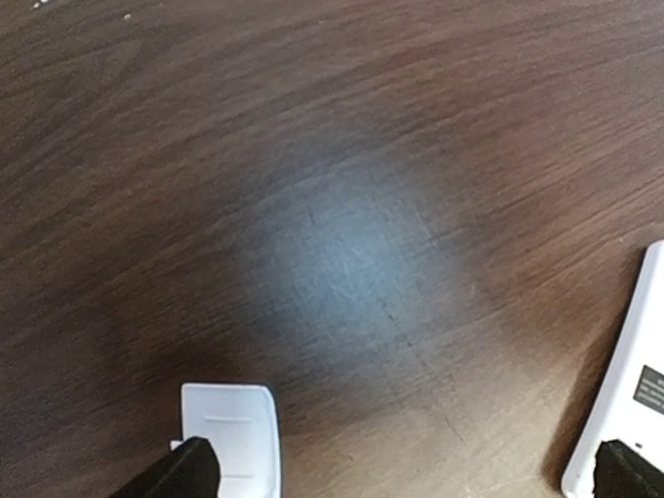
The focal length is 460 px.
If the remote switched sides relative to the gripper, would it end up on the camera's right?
no

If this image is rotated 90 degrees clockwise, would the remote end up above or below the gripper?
below

